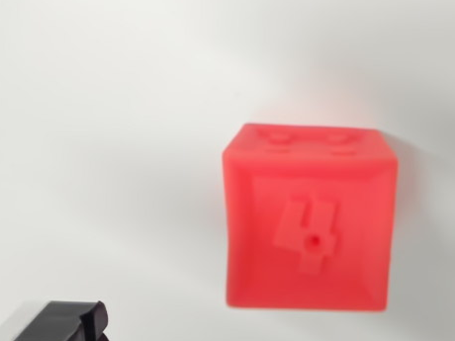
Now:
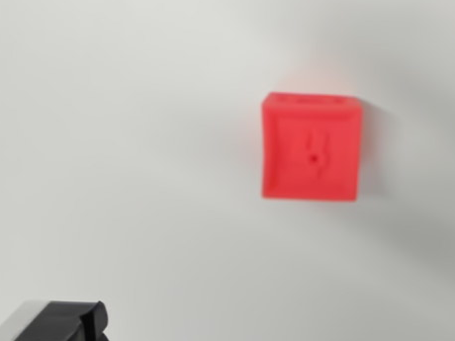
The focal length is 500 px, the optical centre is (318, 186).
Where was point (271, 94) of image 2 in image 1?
[245, 128]
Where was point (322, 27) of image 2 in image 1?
[326, 21]
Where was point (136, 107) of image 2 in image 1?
[34, 150]
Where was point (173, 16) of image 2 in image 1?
[86, 6]
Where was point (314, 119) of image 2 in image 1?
[313, 176]
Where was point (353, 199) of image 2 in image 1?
[382, 308]
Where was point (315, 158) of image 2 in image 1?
[316, 241]
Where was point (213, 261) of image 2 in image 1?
out of view
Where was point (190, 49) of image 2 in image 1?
[115, 60]
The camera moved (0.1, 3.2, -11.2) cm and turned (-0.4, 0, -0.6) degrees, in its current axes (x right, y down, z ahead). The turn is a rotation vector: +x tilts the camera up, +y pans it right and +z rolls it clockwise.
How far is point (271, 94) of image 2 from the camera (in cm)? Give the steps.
Same point in image 1: (245, 128)
Lens distortion: small
With the camera's turn undone = (245, 128) rotated by (0.4, 0, 0.6) degrees = (246, 124)
Shift in y = 124 - 94 = 30 px
Pixels from centre = 124 - 186 = -62 px
Depth = (focal length * move down - pixels from centre * move ahead) / shift = (500 * 3.2 - (-62) * (-11.2)) / 30 = (1600 - 694.4) / 30 = 905.6 / 30 = 30.2 cm
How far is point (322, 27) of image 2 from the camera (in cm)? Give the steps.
Same point in image 1: (326, 21)
Lens distortion: small
With the camera's turn undone = (326, 21) rotated by (0.4, 0, 0.6) degrees = (328, 17)
Shift in y = 17 - 27 = -10 px
Pixels from centre = 17 - 186 = -169 px
Depth = (focal length * move down - pixels from centre * move ahead) / shift = (500 * 3.2 - (-169) * (-11.2)) / (-10) = (1600 - 1892.8) / (-10) = -292.8 / (-10) = 29.3 cm
